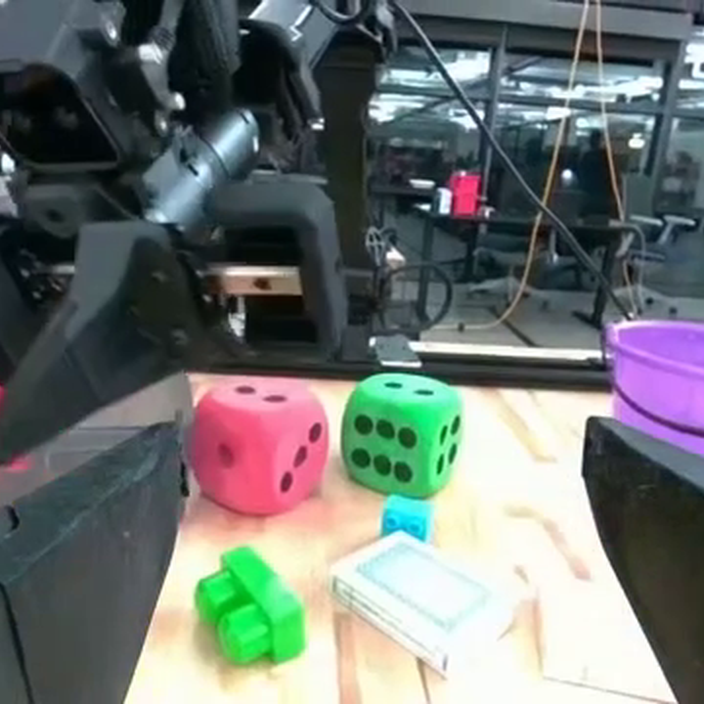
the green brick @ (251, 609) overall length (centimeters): 6.2
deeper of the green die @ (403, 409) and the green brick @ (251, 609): green die
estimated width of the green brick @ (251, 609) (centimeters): 4.3
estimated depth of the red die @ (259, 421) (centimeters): 44.7
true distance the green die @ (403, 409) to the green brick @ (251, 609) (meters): 0.202
